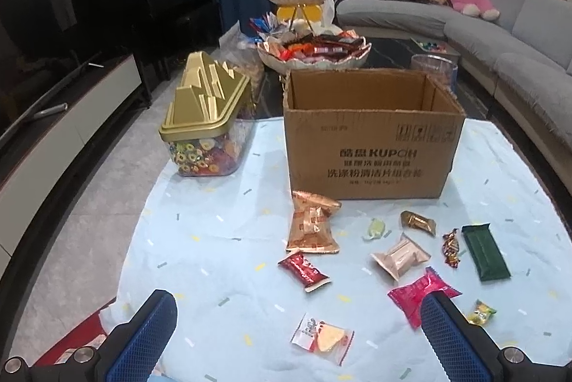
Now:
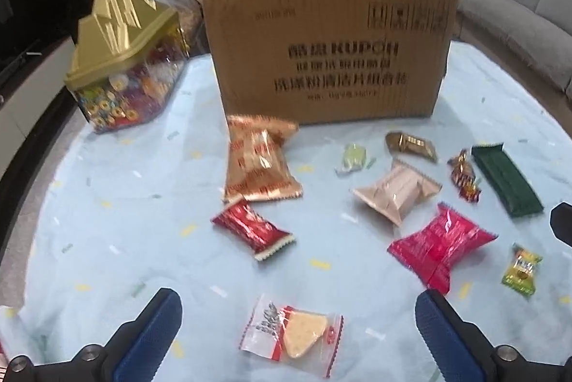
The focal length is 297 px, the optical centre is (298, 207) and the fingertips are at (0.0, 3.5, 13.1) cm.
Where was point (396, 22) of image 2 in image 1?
[416, 137]
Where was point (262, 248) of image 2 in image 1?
[310, 284]
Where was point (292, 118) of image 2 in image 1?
[337, 198]
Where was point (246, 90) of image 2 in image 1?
[307, 173]
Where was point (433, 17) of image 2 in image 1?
[444, 132]
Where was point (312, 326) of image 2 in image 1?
[334, 334]
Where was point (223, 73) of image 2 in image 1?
[293, 161]
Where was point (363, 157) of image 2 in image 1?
[382, 229]
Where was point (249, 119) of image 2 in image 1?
[308, 195]
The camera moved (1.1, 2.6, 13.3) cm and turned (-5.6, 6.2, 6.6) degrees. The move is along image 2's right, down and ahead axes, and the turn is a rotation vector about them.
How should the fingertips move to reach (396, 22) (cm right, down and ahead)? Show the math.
In image 1: (416, 137)
Lens distortion: too large to triangulate
Depth ≈ 21.6 cm
Right of the camera ≈ 8.6 cm
Down from the camera ≈ -16.4 cm
From the fingertips = (right, down, depth) - fingertips = (8.6, -16.4, 21.6) - (0.0, 3.5, 13.1) = (8.6, -19.9, 8.5) cm
Would the fingertips close on that exact spot? no
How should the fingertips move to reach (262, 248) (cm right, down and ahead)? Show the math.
In image 1: (310, 284)
Lens distortion: small
Corrected for the turn = (310, 284) rotated by (5.6, -6.2, -6.6) degrees = (285, 254)
Disparity in x = 285 - 262 = 23 px
Pixels from centre = 285 - 298 = -13 px
Depth = (focal length · move right - pixels from centre · move ahead) / disparity = (297 · 1.1 - (-13) · 13.3) / 23 = (326.7 - (-172.9)) / 23 = 499.6 / 23 = 21.7 cm
Right of the camera = (x - centre x) · depth / focal length = (262 - 298) · 21.7 / 297 = -2.6 cm
Down from the camera = (y - centre y) · depth / focal length = (248 - 207) · 21.7 / 297 = 3.0 cm
From the fingertips = (right, down, depth) - fingertips = (-2.6, 3.0, 21.7) - (0.0, 3.5, 13.1) = (-2.6, -0.5, 8.6) cm
Would the fingertips close on that exact spot? no
